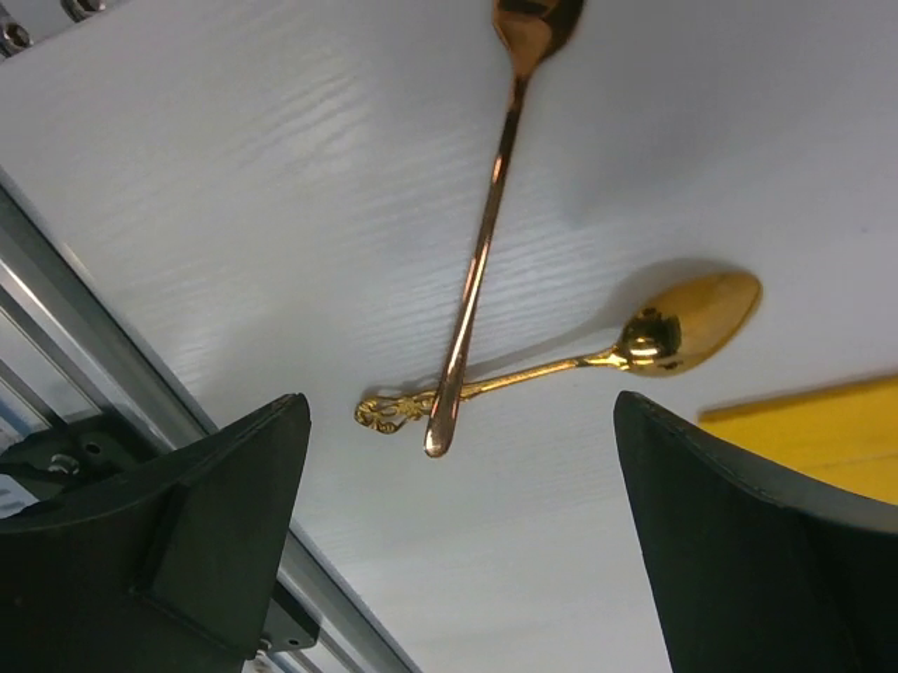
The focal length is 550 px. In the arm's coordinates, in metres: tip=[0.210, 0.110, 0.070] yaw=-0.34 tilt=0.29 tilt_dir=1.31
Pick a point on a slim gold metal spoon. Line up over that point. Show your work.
Slim gold metal spoon: at (535, 28)
Where the gripper would land: (465, 300)
Offset right in the picture ≈ 0.021 m
Offset up in the picture ≈ 0.086 m
Picture right, in the arm's axes = (cos(yaw), sin(yaw)) = (cos(-0.34), sin(-0.34)) = (0.943, -0.333)
Picture up, in the arm's axes = (-sin(yaw), cos(yaw)) = (0.333, 0.943)
Move = offset right × picture right + offset up × picture up = 0.021 × (0.943, -0.333) + 0.086 × (0.333, 0.943) = (0.048, 0.074) m
Target = tip + move = (0.210, 0.110) + (0.048, 0.074) = (0.258, 0.184) m
Distance to move = √(0.048² + 0.074²) = 0.088 m
Lined up before the move (within 0.02 m)? 0.088 ≥ 0.02, so no
